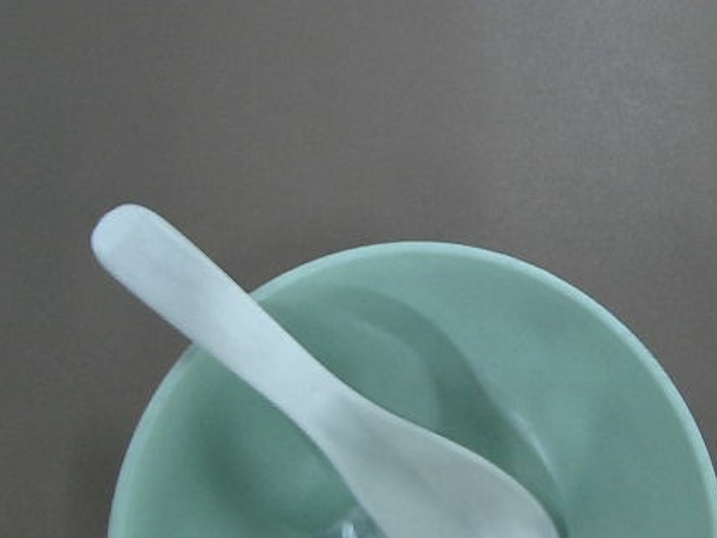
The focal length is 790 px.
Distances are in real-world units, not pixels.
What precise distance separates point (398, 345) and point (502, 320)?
0.031 meters

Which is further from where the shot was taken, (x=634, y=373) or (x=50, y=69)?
(x=50, y=69)

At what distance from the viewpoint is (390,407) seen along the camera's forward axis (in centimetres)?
22.2

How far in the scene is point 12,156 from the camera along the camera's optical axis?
0.899ft

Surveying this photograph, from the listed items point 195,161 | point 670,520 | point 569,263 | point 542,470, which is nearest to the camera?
point 670,520

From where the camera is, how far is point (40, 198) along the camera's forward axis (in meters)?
0.268

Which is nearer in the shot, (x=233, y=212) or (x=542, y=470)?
(x=542, y=470)

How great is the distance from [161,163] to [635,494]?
0.180 meters

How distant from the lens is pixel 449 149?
265 millimetres

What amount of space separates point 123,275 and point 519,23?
17.3 cm

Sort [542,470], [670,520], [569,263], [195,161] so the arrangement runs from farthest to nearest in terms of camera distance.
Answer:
[195,161]
[569,263]
[542,470]
[670,520]

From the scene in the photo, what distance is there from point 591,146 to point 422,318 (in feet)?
0.330

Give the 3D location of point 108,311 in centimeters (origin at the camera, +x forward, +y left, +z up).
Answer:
(25.2, 7.7, -1.3)

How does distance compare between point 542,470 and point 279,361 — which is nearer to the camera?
point 279,361

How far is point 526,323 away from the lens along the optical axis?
0.195 metres

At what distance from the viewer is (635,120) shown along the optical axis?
26.4 cm

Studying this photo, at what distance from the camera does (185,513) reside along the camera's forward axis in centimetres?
19.4

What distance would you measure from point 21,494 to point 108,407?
1.31 inches

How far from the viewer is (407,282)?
197 millimetres

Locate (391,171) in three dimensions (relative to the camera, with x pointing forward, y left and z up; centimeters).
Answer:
(26.3, -1.1, 3.2)

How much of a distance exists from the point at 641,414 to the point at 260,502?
10.1cm

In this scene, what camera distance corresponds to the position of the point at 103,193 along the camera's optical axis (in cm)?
26.7

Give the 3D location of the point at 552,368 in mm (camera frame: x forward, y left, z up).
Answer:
(197, -49, -25)
